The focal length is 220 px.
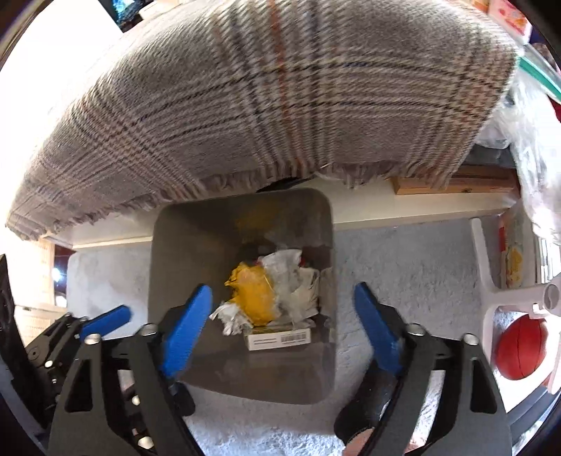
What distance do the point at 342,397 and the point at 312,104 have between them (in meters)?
0.450

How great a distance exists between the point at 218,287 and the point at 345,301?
22.0 cm

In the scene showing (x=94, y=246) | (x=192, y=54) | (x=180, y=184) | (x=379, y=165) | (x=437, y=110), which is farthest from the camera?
(x=94, y=246)

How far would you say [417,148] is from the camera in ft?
0.415

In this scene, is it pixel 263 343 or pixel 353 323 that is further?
pixel 353 323

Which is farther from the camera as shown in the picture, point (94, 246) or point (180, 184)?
point (94, 246)

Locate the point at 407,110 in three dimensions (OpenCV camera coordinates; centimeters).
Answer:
(7.5, -7.1, 9.6)

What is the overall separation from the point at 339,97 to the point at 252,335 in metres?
0.296

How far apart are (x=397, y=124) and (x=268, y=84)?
3.22 inches

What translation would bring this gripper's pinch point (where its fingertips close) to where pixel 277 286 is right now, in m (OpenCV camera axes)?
(-0.005, 0.053, 0.208)

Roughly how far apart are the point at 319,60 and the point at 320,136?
0.058 m

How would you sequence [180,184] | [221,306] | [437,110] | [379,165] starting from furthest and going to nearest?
[221,306] > [180,184] > [379,165] > [437,110]

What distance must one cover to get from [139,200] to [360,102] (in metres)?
0.230

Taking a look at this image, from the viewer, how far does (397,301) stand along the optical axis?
0.337 meters

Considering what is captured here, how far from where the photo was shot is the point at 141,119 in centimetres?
9.7

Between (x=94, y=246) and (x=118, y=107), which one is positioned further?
(x=94, y=246)

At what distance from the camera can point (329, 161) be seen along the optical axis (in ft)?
0.514

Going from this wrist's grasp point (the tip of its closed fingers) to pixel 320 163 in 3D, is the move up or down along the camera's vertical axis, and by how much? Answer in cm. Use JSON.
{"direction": "up", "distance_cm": 8.9}

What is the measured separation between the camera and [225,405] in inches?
13.54

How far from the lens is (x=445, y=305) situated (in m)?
0.312

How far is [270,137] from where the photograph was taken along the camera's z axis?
130 millimetres

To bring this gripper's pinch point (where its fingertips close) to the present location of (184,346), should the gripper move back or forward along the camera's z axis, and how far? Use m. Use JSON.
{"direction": "back", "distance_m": 0.050}

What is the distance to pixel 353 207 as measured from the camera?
363 mm

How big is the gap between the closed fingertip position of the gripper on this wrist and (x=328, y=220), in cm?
8.2

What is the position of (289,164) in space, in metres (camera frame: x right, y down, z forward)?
(0.007, -0.051, 0.162)

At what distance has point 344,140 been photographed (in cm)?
13.1

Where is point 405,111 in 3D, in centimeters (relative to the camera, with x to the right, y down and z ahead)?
(7.4, -7.0, 9.7)
